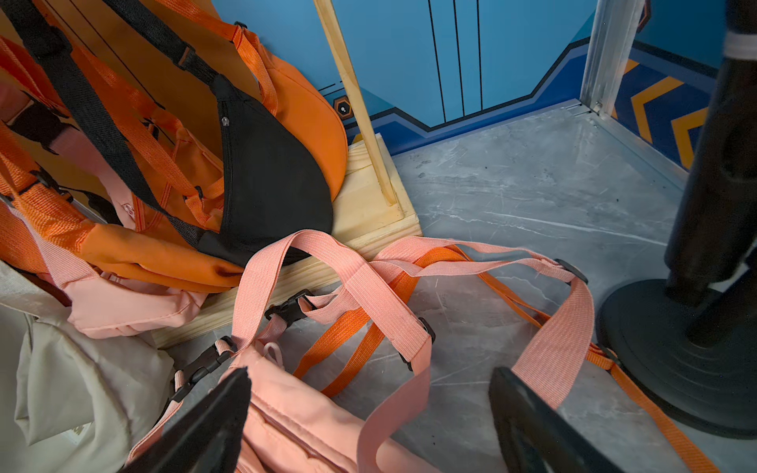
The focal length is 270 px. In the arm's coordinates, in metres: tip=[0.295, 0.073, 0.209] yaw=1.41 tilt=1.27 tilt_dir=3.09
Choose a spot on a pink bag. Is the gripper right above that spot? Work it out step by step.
Pink bag: pixel (295, 422)
Spot straight below the gripper: (448, 462)
Error right in the picture ≈ -0.114 m
Error up in the picture ≈ 0.020 m
Picture right, in the arm's axes = (cos(yaw), sin(yaw)) = (cos(1.41), sin(1.41)) = (0.160, 0.987)
Picture up, in the arm's axes = (-sin(yaw), cos(yaw)) = (-0.987, 0.160)
Move = error right · picture right + error up · picture up = -0.114 · (0.160, 0.987) + 0.020 · (-0.987, 0.160) = (-0.038, -0.109) m
Target = tip + move = (0.295, 0.073) + (-0.038, -0.109) = (0.257, -0.036) m
Distance to move = √((-0.038)² + (-0.109)²) = 0.115 m
Lined up (within 0.02 m)? 0.115 ≥ 0.02, so no
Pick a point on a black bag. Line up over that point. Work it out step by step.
Black bag: pixel (270, 180)
Spot straight below the gripper: (448, 462)
Error right in the picture ≈ -0.195 m
Error up in the picture ≈ 0.313 m
Picture right, in the arm's axes = (cos(yaw), sin(yaw)) = (cos(1.41), sin(1.41)) = (0.160, 0.987)
Picture up, in the arm's axes = (-sin(yaw), cos(yaw)) = (-0.987, 0.160)
Move = error right · picture right + error up · picture up = -0.195 · (0.160, 0.987) + 0.313 · (-0.987, 0.160) = (-0.340, -0.142) m
Target = tip + move = (0.295, 0.073) + (-0.340, -0.142) = (-0.045, -0.069) m
Distance to move = √((-0.340)² + (-0.142)²) = 0.368 m
Lined up already (within 0.02 m)? 0.368 ≥ 0.02, so no
